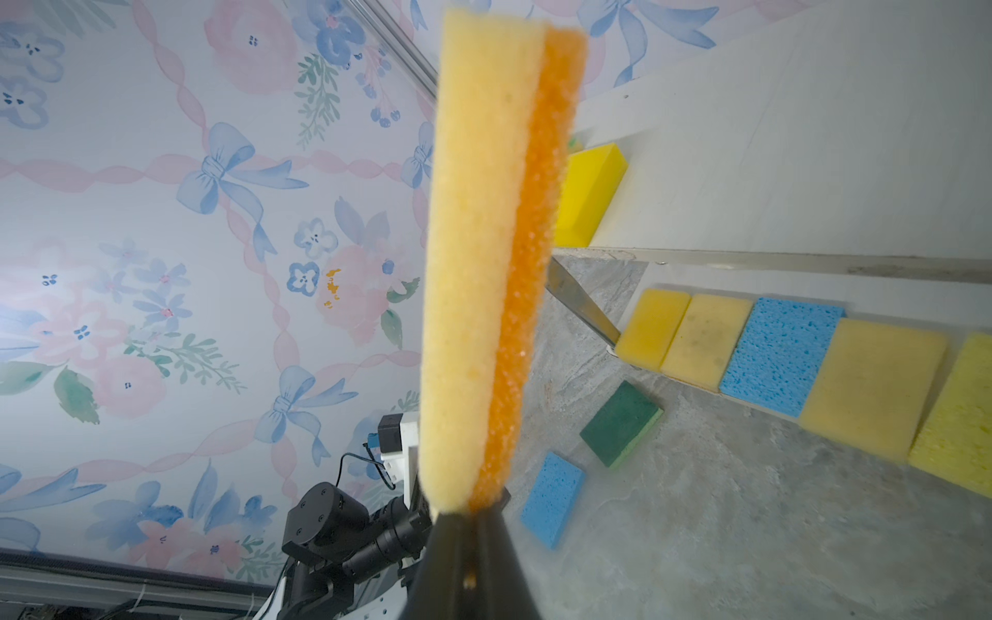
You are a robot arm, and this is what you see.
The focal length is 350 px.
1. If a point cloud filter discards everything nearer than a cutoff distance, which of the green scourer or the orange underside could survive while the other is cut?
the green scourer
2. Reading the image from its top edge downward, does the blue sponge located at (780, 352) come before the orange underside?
no
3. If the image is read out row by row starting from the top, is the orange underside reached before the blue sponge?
yes
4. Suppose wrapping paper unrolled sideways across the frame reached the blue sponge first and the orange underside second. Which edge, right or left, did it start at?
right
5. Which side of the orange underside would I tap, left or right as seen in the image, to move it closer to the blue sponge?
left
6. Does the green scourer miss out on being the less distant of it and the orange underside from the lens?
yes
